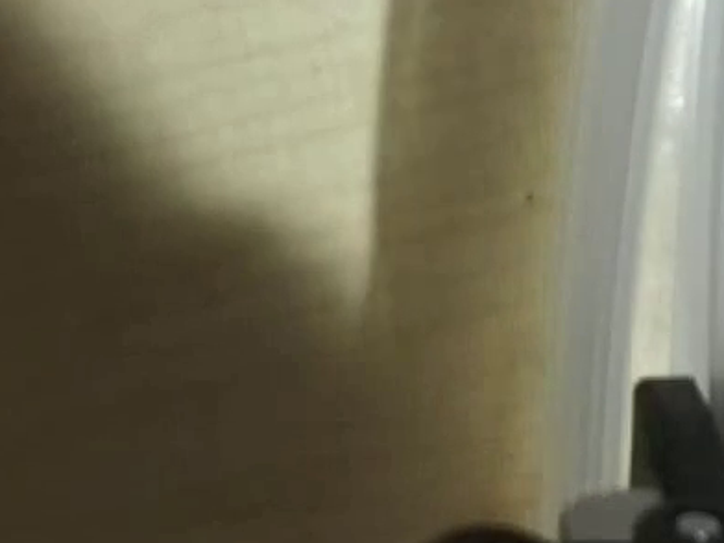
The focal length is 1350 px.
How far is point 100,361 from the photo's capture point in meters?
0.256

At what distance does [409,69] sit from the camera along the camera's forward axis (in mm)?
249

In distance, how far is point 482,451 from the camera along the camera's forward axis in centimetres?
26.6

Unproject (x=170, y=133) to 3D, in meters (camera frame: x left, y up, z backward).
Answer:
(0.034, 0.025, -0.248)

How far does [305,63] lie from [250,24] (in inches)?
0.46

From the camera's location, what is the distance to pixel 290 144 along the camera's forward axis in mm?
250

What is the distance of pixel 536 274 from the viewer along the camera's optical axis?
0.853 feet

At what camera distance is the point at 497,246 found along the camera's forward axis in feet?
0.844

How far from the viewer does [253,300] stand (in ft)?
0.839

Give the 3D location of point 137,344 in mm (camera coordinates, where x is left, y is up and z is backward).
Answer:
(41, -14, -256)

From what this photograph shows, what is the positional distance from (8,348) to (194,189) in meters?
0.045

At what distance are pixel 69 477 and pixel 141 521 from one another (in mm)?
16

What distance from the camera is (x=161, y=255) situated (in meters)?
0.253

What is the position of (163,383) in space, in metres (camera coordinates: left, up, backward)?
(0.037, -0.021, -0.258)

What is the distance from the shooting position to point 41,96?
0.804ft

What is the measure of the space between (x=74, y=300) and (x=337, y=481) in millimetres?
61

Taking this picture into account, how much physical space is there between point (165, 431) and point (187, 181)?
0.157ft

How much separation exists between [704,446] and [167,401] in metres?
0.136
